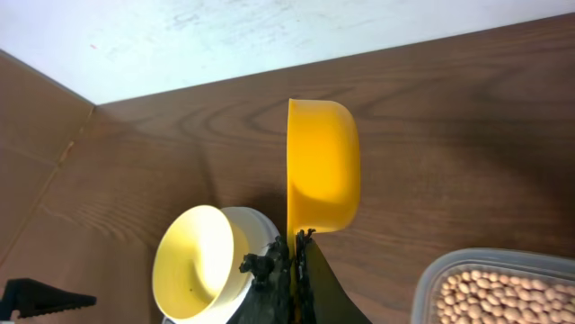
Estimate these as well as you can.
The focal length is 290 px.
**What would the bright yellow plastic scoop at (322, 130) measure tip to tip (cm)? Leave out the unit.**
4.9

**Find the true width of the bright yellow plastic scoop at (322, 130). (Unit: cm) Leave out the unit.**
2.6

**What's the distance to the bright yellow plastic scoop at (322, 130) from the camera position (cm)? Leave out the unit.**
10.3

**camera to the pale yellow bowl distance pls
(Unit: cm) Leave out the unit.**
35.3

